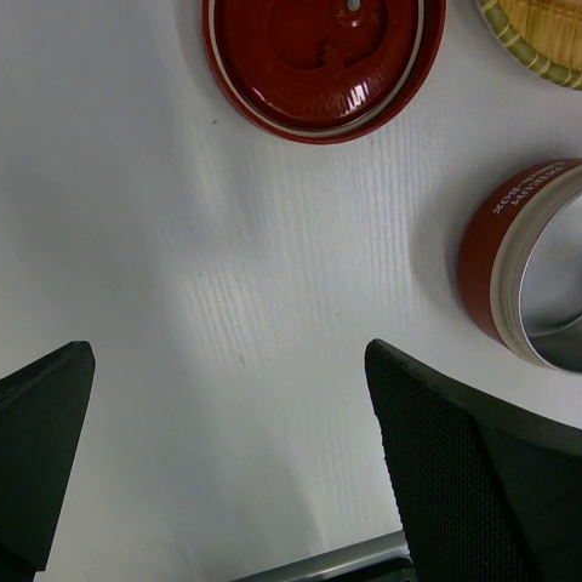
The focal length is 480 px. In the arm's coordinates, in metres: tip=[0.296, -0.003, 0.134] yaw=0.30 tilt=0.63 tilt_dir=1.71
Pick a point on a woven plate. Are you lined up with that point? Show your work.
Woven plate: at (551, 35)
Where the gripper would land if it went straight down: (201, 273)
Offset right in the image ~ 0.177 m
Offset up in the image ~ 0.121 m
Image right, in the arm's axes = (cos(yaw), sin(yaw)) = (cos(0.30), sin(0.30)) = (0.955, 0.296)
Image up, in the arm's axes = (-sin(yaw), cos(yaw)) = (-0.296, 0.955)
Move = offset right * image right + offset up * image up = 0.177 * (0.955, 0.296) + 0.121 * (-0.296, 0.955) = (0.133, 0.168) m
Target = tip + move = (0.296, -0.003) + (0.133, 0.168) = (0.429, 0.165) m
Length of the move = sqrt(0.133**2 + 0.168**2) = 0.214 m
Lined up (within 0.02 m)? 0.214 >= 0.02, so no
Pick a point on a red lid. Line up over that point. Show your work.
Red lid: at (319, 72)
Where the gripper would land if it went straight down: (201, 273)
Offset right in the image ~ 0.059 m
Offset up in the image ~ 0.103 m
Image right, in the arm's axes = (cos(yaw), sin(yaw)) = (cos(0.30), sin(0.30)) = (0.955, 0.296)
Image up, in the arm's axes = (-sin(yaw), cos(yaw)) = (-0.296, 0.955)
Move = offset right * image right + offset up * image up = 0.059 * (0.955, 0.296) + 0.103 * (-0.296, 0.955) = (0.026, 0.116) m
Target = tip + move = (0.296, -0.003) + (0.026, 0.116) = (0.322, 0.113) m
Length of the move = sqrt(0.026**2 + 0.116**2) = 0.119 m
Lined up before the move (within 0.02 m)? 0.119 >= 0.02, so no
